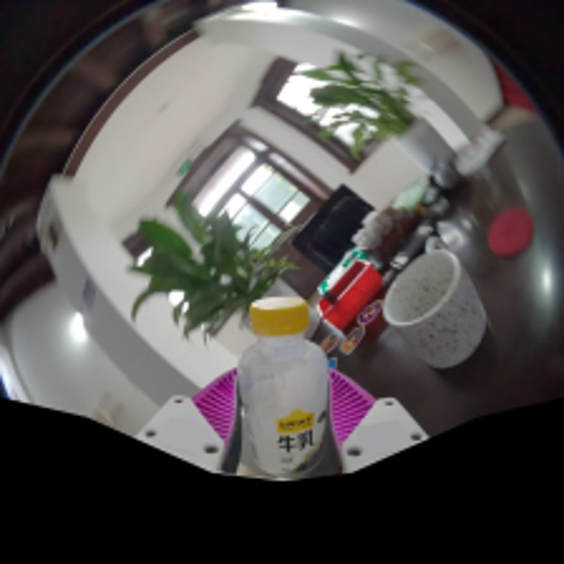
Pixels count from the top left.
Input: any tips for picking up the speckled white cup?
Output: grip it gently by the sides and keep it upright
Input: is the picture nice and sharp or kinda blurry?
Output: kinda blurry, with fisheye distortion
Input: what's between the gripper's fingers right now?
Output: a clear bottle with a yellow cap
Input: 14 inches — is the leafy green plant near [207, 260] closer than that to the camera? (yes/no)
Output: No.
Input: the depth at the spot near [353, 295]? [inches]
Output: 15.9
